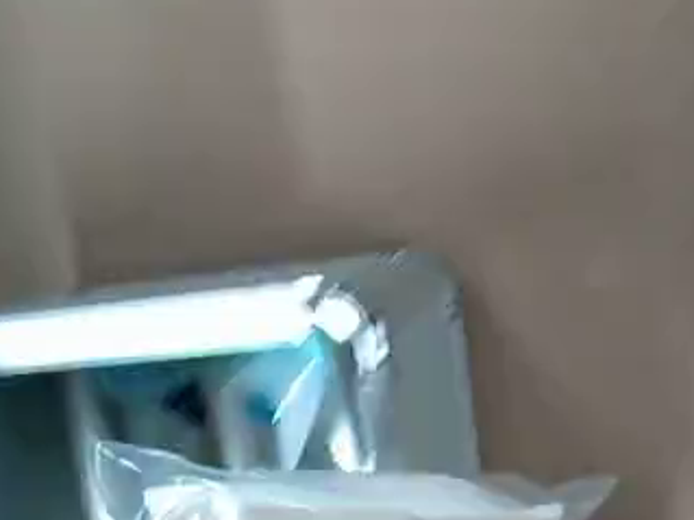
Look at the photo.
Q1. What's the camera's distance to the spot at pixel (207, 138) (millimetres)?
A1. about 314 millimetres

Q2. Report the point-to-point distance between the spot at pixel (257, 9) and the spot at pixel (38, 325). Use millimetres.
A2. about 146 millimetres

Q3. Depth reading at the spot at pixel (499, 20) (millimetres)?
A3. about 284 millimetres

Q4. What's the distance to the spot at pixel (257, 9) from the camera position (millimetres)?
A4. about 305 millimetres

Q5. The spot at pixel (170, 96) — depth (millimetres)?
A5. about 316 millimetres

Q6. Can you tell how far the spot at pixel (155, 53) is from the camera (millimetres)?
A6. about 316 millimetres

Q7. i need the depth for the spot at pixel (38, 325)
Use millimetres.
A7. about 212 millimetres

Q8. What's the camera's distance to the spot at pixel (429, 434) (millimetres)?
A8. about 234 millimetres

